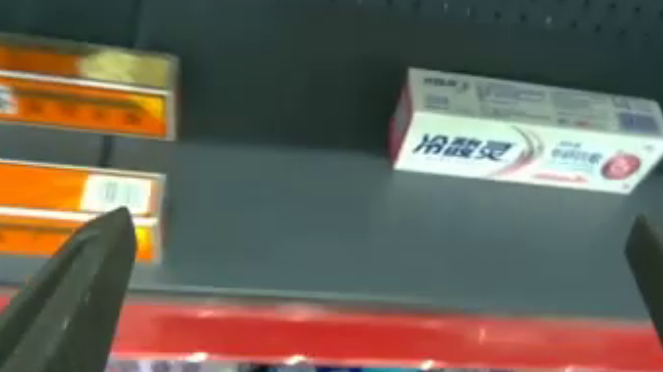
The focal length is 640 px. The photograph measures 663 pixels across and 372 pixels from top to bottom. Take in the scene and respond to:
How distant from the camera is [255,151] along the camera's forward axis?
0.466m

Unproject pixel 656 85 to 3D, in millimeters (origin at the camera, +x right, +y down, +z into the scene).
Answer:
(299, -91, 592)

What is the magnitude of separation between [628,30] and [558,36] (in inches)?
2.63

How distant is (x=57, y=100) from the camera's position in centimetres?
43.9

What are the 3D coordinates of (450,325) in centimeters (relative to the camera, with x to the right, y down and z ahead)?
(7.8, 9.1, 40.4)

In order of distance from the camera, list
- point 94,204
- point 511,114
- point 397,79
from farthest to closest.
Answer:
point 397,79 > point 511,114 > point 94,204

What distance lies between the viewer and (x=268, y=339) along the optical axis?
39.7 cm

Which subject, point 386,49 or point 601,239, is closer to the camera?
point 601,239

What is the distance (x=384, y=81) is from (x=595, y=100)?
16.4cm

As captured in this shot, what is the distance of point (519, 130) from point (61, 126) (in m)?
0.320

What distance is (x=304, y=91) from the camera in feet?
1.686

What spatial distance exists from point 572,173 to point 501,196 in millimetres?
56

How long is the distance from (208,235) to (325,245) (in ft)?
0.253

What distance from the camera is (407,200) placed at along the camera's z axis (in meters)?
0.456

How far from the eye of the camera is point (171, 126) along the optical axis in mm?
453

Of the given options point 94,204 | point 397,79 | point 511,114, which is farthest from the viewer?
point 397,79

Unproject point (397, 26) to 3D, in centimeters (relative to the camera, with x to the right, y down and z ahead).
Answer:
(6.0, -14.0, 58.5)

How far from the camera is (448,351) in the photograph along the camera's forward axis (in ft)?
1.361

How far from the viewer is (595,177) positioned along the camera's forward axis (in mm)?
478

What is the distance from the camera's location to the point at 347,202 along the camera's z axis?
447mm

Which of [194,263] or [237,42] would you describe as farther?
[237,42]

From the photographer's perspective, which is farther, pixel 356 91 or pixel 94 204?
pixel 356 91

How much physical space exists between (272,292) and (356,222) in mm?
82
